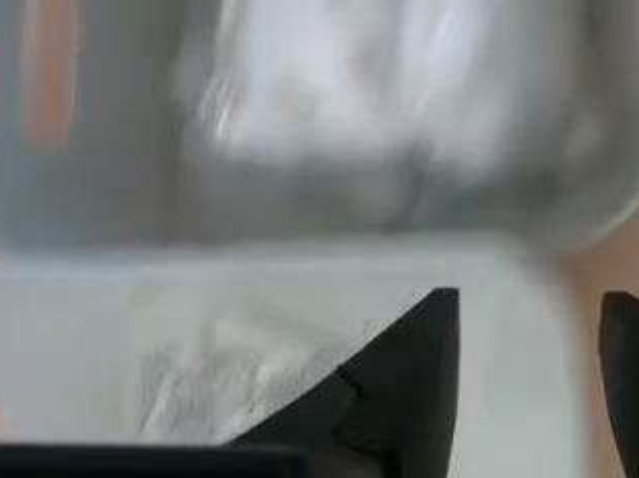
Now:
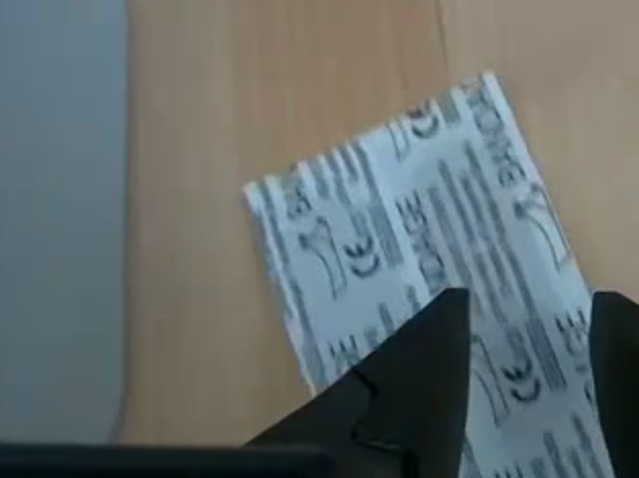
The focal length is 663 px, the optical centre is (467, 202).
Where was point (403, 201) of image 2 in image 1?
out of view
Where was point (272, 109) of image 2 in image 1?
out of view
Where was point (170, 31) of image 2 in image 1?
out of view
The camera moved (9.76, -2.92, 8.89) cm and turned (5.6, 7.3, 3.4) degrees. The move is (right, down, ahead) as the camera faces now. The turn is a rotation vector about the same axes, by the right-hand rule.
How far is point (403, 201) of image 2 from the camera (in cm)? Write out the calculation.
Match in image 1: out of view, so can't triangulate
Depth by eye ≈ 13.0 cm
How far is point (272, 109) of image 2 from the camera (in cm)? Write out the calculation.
Match in image 1: out of view, so can't triangulate
Depth by eye ≈ 13.9 cm
